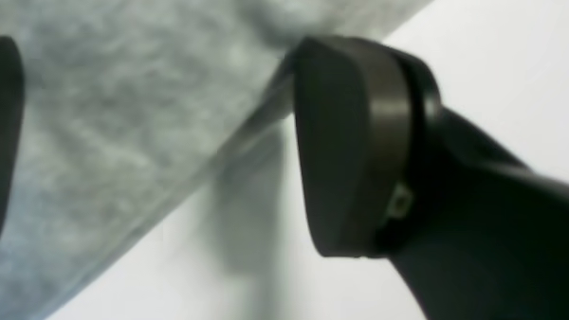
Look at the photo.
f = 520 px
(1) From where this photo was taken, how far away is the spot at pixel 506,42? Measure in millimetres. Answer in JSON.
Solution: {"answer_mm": 133}
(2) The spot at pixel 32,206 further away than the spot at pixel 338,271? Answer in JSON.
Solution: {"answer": false}
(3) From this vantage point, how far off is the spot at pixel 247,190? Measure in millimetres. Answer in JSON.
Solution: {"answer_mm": 127}
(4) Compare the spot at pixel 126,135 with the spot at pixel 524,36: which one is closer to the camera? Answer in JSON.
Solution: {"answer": "spot at pixel 126,135"}
